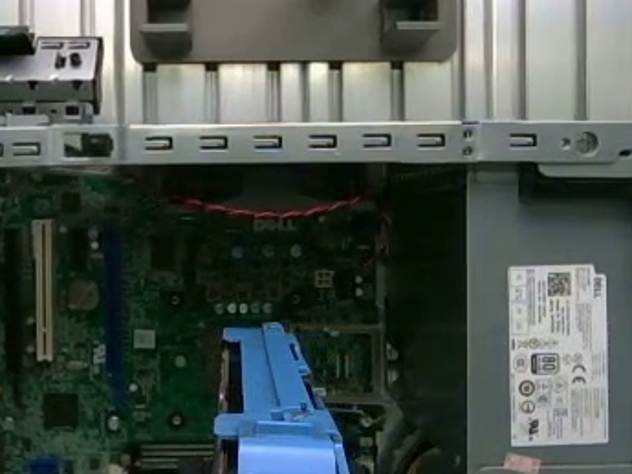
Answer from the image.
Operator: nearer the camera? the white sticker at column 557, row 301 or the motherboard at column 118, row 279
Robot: white sticker
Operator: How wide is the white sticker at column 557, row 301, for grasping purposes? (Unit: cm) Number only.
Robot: 4.2
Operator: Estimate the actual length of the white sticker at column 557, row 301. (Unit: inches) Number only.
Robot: 3.0
